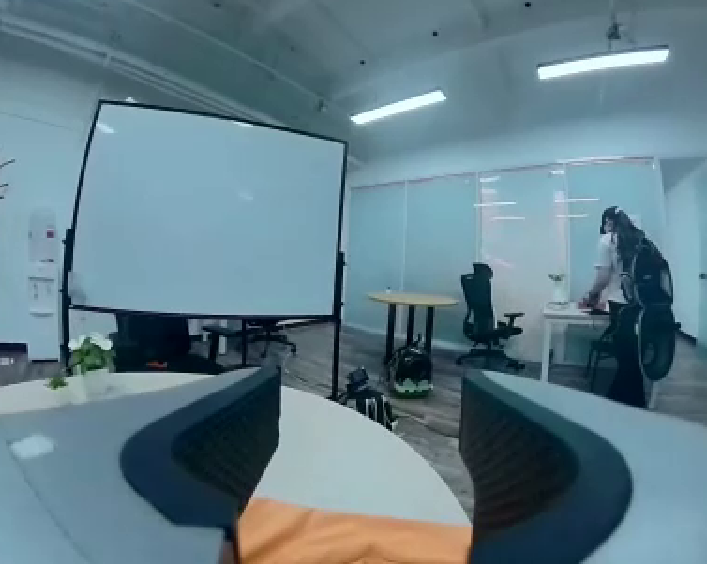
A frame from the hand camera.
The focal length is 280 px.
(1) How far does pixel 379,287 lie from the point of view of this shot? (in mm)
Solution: 4328 millimetres
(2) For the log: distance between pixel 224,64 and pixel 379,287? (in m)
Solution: 3.671 metres
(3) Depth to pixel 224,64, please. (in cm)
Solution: 254.7 centimetres
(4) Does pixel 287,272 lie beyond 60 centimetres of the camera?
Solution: yes
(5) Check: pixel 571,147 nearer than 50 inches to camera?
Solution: no
